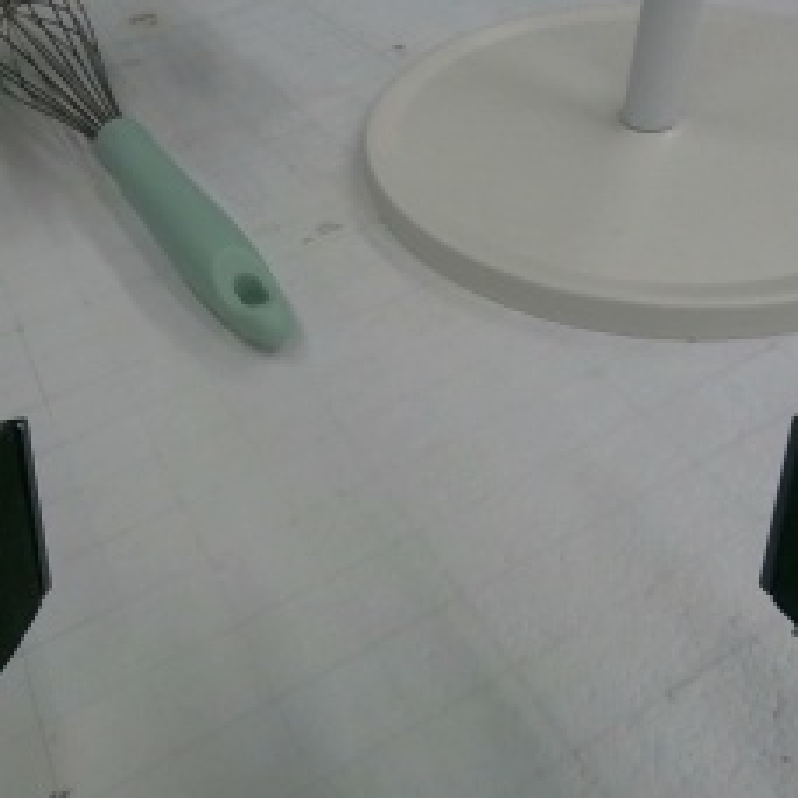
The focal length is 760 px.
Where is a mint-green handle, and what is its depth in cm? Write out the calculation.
Pixel: (194, 232)
Endpoints: (169, 251), (223, 213)
Apparent size = √((223 − 169)² + (251 − 213)²) = 66 px
True size ≈ 2.1 cm
Depth = focal length × true size ÷ apparent size = 760 × 2.1 ÷ 66 = 24.2 cm
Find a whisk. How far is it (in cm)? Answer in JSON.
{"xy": [29, 36], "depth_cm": 41.2}
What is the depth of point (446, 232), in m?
0.24
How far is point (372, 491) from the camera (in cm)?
19.5
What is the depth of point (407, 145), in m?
0.28
